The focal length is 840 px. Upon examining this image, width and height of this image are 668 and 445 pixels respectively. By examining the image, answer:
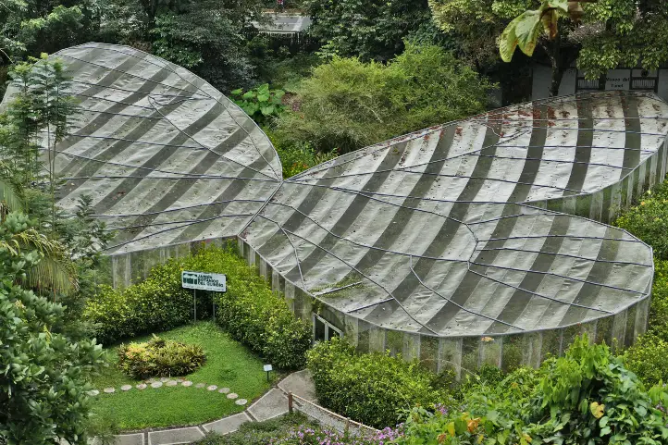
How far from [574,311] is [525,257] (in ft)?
7.43

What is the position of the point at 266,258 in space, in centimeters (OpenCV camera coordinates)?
(-182, 98, 2283)

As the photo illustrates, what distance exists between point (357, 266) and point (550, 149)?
775 cm

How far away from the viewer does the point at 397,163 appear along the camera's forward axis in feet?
81.9

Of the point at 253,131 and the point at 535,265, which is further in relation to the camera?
the point at 253,131

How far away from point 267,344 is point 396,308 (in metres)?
3.90

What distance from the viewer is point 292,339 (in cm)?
2120

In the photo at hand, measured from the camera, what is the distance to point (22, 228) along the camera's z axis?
40.8 feet

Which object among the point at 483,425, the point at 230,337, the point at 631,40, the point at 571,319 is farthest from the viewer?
the point at 631,40

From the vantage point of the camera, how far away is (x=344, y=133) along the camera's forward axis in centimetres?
3053

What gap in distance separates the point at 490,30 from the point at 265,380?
17.4 metres

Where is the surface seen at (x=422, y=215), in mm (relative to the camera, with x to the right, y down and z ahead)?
(2381, -199, 22625)

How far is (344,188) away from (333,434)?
8.74 metres

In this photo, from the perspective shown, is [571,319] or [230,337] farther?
[230,337]

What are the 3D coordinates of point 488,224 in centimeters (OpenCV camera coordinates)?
(404, 5, 2205)

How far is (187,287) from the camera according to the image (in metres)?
23.3

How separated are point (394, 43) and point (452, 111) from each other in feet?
24.7

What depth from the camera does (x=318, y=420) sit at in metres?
18.7

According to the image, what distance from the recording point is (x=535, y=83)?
35.6m

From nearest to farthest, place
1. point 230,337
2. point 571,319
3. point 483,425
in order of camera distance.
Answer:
1. point 483,425
2. point 571,319
3. point 230,337

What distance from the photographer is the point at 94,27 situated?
38.4m

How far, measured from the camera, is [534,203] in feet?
74.8

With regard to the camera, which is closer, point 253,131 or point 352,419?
point 352,419
